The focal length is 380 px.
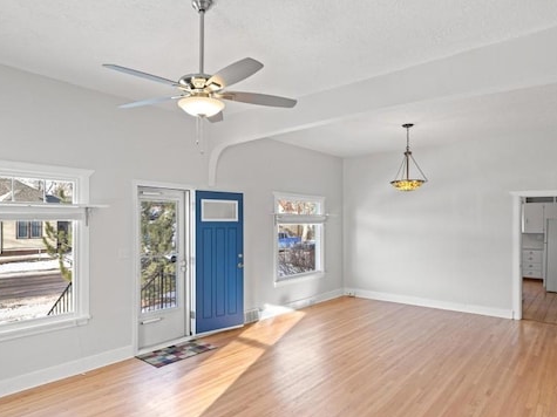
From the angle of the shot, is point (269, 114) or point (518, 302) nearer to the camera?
point (269, 114)

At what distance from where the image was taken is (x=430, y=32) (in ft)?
9.55

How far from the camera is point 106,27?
275cm

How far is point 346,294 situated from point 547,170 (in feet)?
13.5

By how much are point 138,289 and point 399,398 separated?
3.00 m

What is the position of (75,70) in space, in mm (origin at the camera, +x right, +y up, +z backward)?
(-1893, 1282, -3531)

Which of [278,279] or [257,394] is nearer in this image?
[257,394]

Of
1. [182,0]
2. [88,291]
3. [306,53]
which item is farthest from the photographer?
[88,291]

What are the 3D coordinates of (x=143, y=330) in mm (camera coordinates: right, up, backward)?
(-1633, -1482, -4549)

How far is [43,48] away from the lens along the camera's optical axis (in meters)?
3.08

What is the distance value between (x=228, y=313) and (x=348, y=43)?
3.92 m

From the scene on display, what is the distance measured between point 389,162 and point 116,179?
17.0ft

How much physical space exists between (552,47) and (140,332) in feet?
15.7

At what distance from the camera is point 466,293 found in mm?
6625

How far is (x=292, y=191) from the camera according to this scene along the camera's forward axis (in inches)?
266

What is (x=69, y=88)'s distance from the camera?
3.84m

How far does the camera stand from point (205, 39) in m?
2.93

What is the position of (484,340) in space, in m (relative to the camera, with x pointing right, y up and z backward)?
(2.69, -1.73, -5.09)

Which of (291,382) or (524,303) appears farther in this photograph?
(524,303)

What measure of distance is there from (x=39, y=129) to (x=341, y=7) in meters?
2.95

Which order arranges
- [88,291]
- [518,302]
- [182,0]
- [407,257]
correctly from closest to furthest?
[182,0], [88,291], [518,302], [407,257]

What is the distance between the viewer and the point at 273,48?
10.3 feet

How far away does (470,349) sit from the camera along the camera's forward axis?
15.5ft
